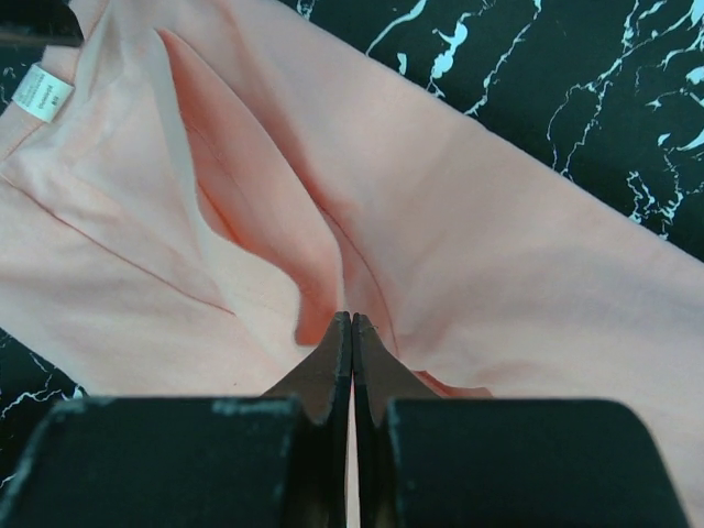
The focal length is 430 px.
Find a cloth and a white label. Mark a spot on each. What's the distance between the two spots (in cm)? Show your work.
Cloth: at (238, 182), depth: about 19.8 cm
White label: at (42, 94), depth: about 23.9 cm
Difference across the image: about 13.5 cm
Depth difference = 23.9 - 19.8 = 4.1 cm
Total distance = sqrt(difference across the image^2 + depth difference^2) = sqrt(13.5^2 + 4.1^2) = 14.1 cm
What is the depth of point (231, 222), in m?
0.20
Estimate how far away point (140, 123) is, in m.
0.22
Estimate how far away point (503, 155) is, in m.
0.19
